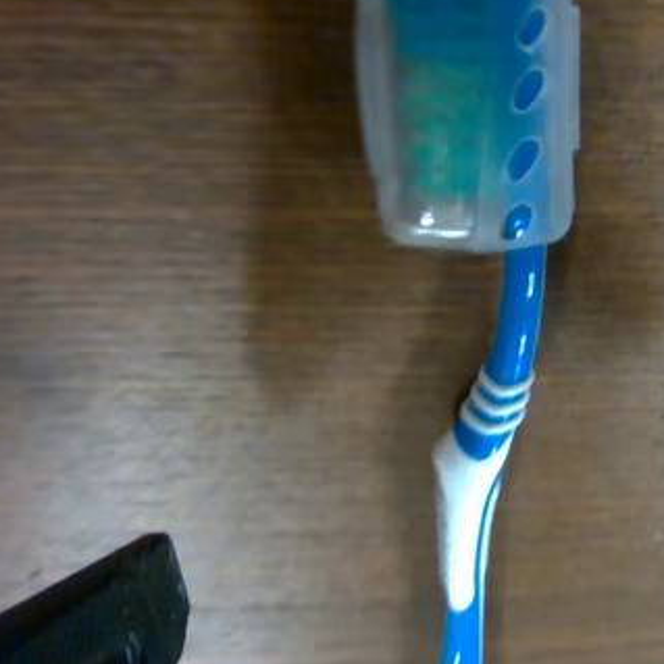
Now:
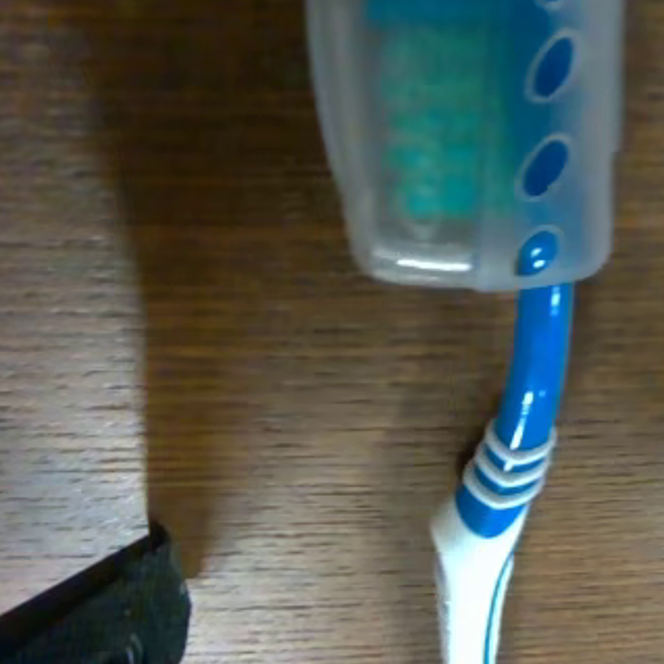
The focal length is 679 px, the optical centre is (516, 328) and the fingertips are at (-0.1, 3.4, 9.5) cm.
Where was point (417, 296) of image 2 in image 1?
[427, 265]
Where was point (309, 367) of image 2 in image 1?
[337, 323]
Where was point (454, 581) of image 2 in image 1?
[451, 500]
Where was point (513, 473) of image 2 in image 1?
[500, 404]
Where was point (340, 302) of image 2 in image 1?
[366, 269]
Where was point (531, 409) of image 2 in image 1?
[515, 350]
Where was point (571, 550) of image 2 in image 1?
[547, 486]
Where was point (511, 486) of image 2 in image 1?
[498, 414]
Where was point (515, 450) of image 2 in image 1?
[502, 384]
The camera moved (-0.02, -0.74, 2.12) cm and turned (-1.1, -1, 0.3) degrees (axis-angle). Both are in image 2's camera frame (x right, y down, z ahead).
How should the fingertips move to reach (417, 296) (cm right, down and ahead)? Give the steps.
In image 1: (427, 265)
Lens distortion: small
Corrected for the turn = (427, 265) rotated by (1.1, 1, -0.3) degrees = (439, 252)
Shift in y = 252 − 296 = -44 px
Pixels from centre = 252 − 328 = -76 px
Depth = (focal length × move down − pixels from centre × move ahead) / shift = (679 × (-0.74) − (-76) × 2.12) / (-44) = (-502.46 − (-161.12)) / (-44) = -341.34 / (-44) = 7.8 cm
Right of the camera = (x − centre x) × depth / focal length = (417 − 516) × 7.8 / 679 = -1.1 cm
Down from the camera = (y − centre y) × depth / focal length = (296 − 328) × 7.8 / 679 = -0.4 cm
From the fingertips = (right, down, depth) − fingertips = (-1.1, -0.4, 7.8) − (-0.1, 3.4, 9.5) = (-1.0, -3.8, -1.7) cm
Between the fingers? no
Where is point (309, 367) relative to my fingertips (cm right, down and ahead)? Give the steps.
In image 1: (337, 323)
Lens distortion: small
Corrected for the turn = (337, 323) rotated by (1.1, 1, -0.3) degrees = (350, 311)
Shift in y = 311 − 367 = -56 px
Pixels from centre = 311 − 328 = -17 px
Depth = (focal length × move down − pixels from centre × move ahead) / shift = (679 × (-0.74) − (-17) × 2.12) / (-56) = (-502.46 − (-36.04)) / (-56) = -466.42 / (-56) = 8.3 cm
Right of the camera = (x − centre x) × depth / focal length = (309 − 516) × 8.3 / 679 = -2.5 cm
Down from the camera = (y − centre y) × depth / focal length = (367 − 328) × 8.3 / 679 = 0.5 cm
From the fingertips = (right, down, depth) − fingertips = (-2.5, 0.5, 8.3) − (-0.1, 3.4, 9.5) = (-2.4, -2.9, -1.2) cm
Between the fingers? no
